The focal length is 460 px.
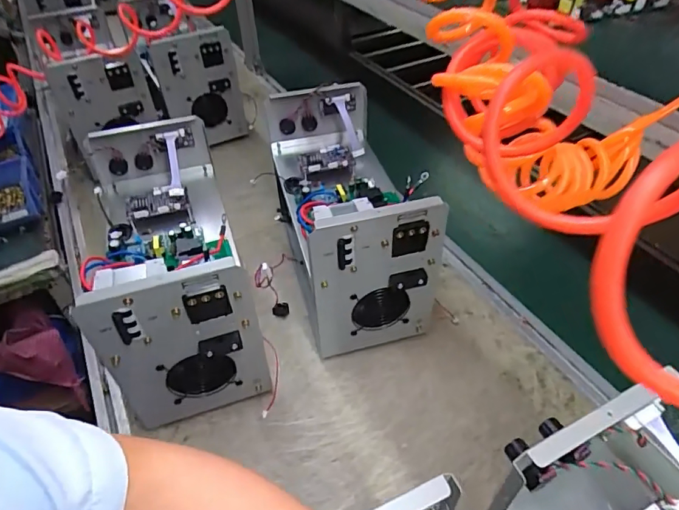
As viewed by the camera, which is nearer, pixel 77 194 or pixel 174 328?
pixel 174 328

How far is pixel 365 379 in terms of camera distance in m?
0.713

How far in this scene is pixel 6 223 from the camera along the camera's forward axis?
0.920 metres

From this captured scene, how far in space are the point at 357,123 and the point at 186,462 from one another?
0.705 metres

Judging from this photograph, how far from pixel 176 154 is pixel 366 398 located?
49.3cm

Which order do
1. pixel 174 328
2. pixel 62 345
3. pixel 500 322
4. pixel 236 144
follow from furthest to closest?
pixel 236 144
pixel 62 345
pixel 500 322
pixel 174 328

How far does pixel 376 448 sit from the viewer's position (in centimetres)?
64.0

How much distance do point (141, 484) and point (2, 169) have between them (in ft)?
3.314

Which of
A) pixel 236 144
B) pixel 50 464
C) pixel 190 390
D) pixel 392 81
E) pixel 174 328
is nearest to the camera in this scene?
pixel 50 464

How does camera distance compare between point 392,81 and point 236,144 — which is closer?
point 236,144

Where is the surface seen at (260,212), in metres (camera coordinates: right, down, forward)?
(-0.168, -0.091, 0.989)

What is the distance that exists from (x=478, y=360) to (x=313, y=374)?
25.9 cm

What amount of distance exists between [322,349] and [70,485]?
476 mm

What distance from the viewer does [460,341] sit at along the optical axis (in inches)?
29.77

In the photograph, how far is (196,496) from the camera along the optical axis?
0.891 feet

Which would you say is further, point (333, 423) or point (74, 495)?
point (333, 423)

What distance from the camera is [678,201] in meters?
0.197

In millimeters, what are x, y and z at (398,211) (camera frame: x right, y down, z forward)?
(71, -52, 560)

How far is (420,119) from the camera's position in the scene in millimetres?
1409

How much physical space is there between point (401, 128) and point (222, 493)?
1226mm

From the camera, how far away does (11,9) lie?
6.840 ft

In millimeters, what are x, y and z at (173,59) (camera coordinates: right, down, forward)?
(-362, -427, 1016)

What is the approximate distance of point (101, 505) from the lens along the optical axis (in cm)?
25.2
